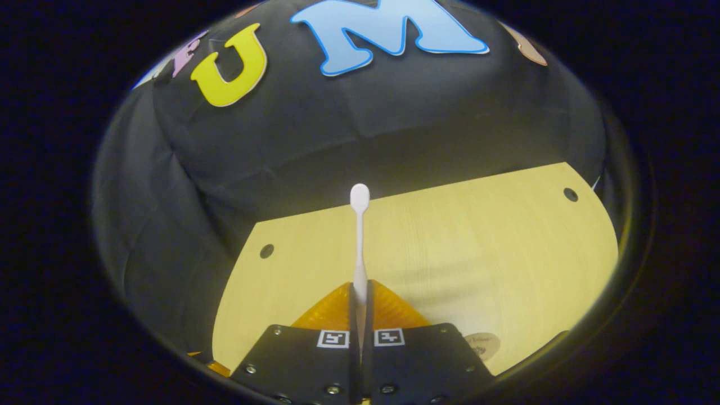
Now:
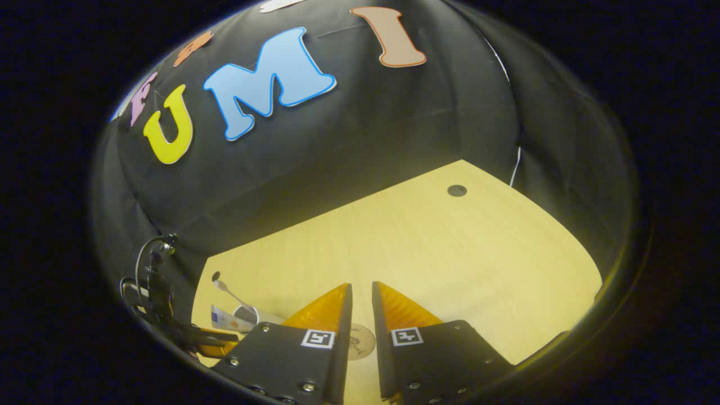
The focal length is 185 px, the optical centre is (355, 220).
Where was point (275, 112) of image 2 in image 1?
[407, 52]
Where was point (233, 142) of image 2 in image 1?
[333, 78]
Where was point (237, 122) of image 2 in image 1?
[343, 56]
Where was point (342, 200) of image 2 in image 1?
[461, 176]
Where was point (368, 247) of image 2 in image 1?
[510, 243]
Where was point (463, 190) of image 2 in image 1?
[575, 196]
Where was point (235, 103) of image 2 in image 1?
[344, 35]
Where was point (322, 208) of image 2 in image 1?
[435, 181]
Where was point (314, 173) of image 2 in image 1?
[442, 136]
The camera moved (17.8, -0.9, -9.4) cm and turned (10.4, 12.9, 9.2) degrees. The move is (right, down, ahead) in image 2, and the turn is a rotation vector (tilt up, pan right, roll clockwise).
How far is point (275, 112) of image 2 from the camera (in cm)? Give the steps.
In image 1: (407, 52)
Lens distortion: too large to triangulate
Depth by eye ≈ 33.5 cm
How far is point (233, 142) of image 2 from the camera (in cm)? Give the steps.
In image 1: (333, 78)
Lens distortion: too large to triangulate
Depth by eye ≈ 37.3 cm
